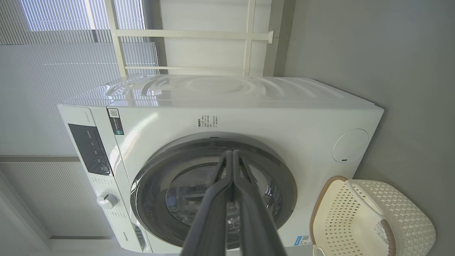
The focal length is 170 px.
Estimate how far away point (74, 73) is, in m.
0.941
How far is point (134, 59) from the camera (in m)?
0.967
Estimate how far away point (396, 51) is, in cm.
37.1
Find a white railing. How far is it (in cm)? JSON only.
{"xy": [247, 36], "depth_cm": 98.1}
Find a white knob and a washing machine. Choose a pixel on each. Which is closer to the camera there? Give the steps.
White knob: at (106, 200), depth ≈ 43.3 cm
Washing machine: at (154, 124), depth ≈ 37.4 cm
Compare the depths: 37.4 < 43.3
Closer to the camera: washing machine
